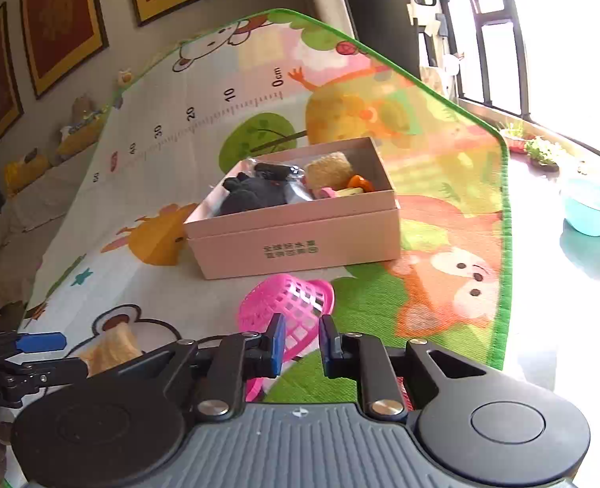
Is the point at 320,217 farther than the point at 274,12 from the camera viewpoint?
No

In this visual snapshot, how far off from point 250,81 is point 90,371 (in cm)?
56.7

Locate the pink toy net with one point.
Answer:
[288, 305]

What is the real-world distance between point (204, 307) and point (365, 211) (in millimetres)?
172

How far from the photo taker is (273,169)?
33.0 centimetres

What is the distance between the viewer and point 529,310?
17.0 centimetres

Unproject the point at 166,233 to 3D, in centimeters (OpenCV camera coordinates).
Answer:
(-21.6, -1.8, 44.5)

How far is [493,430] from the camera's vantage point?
0.041 metres

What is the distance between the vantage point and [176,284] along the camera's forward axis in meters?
0.314

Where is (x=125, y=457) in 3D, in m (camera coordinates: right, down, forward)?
(-0.031, 0.037, 0.035)

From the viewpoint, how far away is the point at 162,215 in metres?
0.518

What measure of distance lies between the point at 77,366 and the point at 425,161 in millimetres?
480

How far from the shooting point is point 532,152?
151.0 centimetres

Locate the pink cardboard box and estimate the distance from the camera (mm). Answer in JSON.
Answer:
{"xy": [296, 241], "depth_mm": 261}

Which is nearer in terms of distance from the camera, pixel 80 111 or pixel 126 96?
pixel 126 96

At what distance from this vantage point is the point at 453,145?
0.404m

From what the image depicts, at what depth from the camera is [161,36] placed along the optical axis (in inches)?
42.37

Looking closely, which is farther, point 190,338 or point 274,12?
point 274,12

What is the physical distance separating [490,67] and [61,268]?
3539 mm
